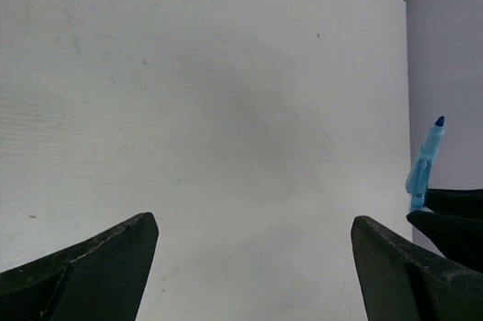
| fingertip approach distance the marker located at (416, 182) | 10 cm |
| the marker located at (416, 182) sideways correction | 12 cm to the right |
